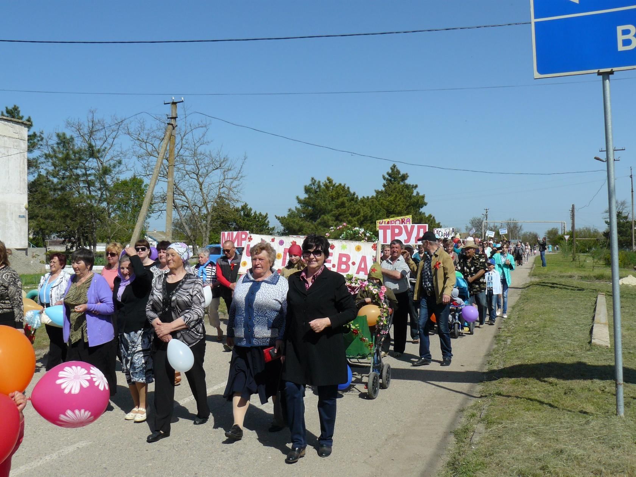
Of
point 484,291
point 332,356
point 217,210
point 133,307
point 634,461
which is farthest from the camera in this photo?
point 217,210

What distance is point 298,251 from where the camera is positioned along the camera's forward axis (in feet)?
28.9

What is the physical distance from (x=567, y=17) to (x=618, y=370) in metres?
3.40

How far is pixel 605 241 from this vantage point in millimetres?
38062

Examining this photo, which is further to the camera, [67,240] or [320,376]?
[67,240]

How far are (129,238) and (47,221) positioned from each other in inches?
442

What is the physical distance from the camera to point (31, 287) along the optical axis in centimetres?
2478

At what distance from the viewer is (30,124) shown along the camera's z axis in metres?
41.3

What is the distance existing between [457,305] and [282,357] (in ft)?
24.1

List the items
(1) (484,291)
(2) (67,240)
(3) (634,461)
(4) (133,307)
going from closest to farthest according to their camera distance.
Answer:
1. (3) (634,461)
2. (4) (133,307)
3. (1) (484,291)
4. (2) (67,240)

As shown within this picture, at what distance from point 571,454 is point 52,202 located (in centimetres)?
5174

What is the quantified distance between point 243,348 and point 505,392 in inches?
127

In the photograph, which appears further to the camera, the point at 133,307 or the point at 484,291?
the point at 484,291

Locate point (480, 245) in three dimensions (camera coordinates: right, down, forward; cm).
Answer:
(579, 25, 2084)

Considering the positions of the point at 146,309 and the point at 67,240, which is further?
the point at 67,240

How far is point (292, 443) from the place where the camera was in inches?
205

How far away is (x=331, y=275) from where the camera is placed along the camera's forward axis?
17.3 feet

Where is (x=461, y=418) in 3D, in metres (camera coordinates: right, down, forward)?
(1.54, 1.93, 6.27)

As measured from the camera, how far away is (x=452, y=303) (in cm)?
1189

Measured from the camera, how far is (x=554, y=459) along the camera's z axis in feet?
14.8

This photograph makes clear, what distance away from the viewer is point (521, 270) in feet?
128

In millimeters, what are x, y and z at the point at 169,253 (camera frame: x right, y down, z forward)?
(-1460, 143, 5738)

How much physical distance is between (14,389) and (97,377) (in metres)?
0.47
